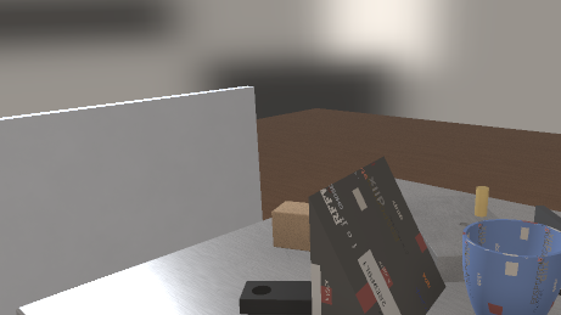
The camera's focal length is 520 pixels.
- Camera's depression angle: 13 degrees
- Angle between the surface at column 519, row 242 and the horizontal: 86 degrees
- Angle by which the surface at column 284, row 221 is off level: 90 degrees
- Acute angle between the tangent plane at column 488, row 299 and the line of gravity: 13 degrees
